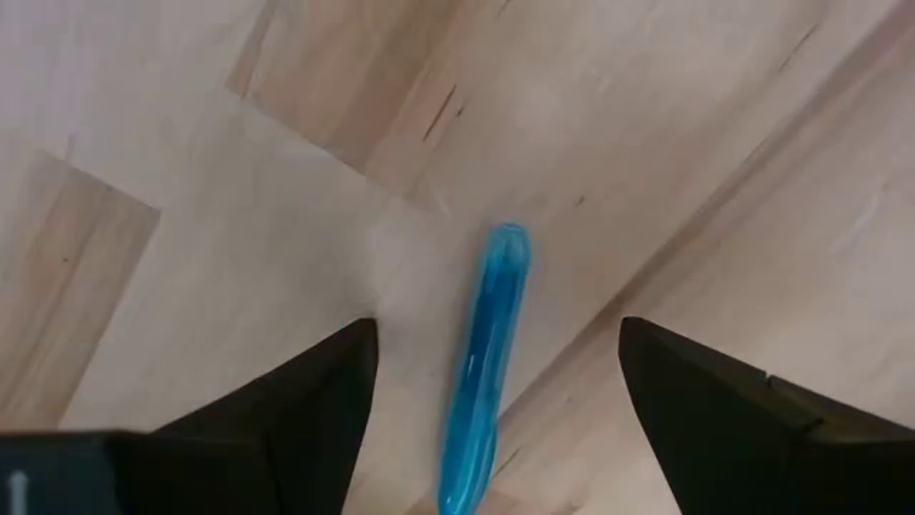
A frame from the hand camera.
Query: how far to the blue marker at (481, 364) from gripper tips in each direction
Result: The three-part move needed to put the fingertips on the blue marker at (481, 364) is 0.5 centimeters left, 0.5 centimeters down and 0.1 centimeters back.
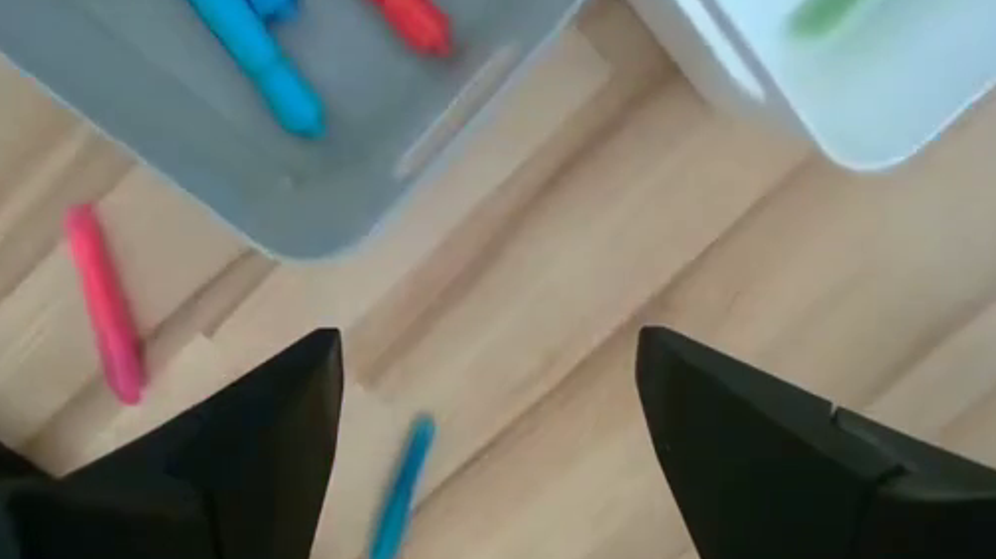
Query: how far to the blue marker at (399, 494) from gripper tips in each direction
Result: The three-part move needed to put the fingertips on the blue marker at (399, 494) is 3.0 centimeters left, 16.8 centimeters down and 16.1 centimeters forward.
